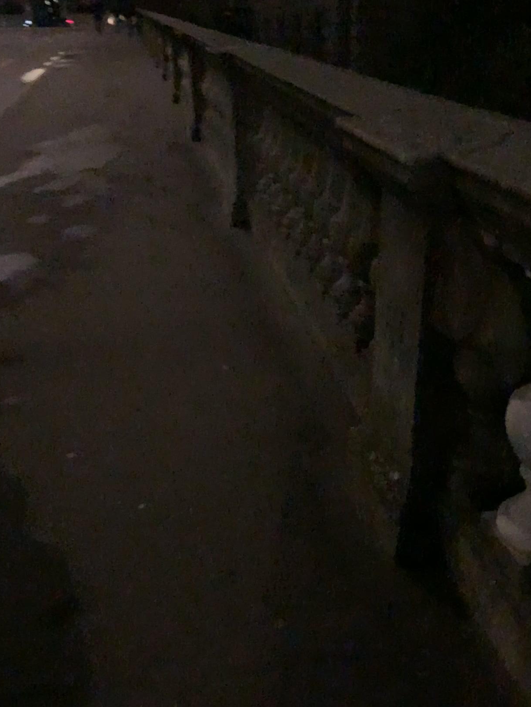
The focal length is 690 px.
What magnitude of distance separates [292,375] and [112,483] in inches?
35.4

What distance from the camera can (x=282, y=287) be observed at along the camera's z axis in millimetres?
3608

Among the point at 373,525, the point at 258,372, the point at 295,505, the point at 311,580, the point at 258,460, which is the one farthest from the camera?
the point at 258,372

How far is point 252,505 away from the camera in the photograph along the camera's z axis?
2105 mm

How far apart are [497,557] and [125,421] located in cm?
145

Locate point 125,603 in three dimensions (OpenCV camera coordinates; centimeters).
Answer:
(-36, 64, 177)

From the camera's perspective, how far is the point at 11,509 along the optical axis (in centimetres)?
213

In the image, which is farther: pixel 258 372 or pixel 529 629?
pixel 258 372

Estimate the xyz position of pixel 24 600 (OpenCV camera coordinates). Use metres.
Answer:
(-0.62, 0.64, 1.81)

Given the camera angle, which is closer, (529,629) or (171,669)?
(529,629)

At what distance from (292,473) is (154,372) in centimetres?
91

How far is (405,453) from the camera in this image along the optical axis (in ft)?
6.16

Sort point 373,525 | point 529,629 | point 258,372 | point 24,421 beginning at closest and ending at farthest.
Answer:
1. point 529,629
2. point 373,525
3. point 24,421
4. point 258,372

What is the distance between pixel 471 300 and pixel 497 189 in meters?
0.46

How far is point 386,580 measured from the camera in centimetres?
180

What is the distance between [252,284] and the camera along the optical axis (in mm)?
3711

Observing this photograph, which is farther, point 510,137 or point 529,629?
point 510,137

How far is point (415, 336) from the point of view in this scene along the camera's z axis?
1.69 metres

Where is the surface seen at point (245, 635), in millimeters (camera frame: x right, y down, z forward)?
(-46, 675, 1663)

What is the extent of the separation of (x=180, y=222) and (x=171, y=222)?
8 centimetres

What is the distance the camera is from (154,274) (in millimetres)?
3945

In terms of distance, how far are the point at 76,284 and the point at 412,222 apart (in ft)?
8.83

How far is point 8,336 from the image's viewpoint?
3.32 metres
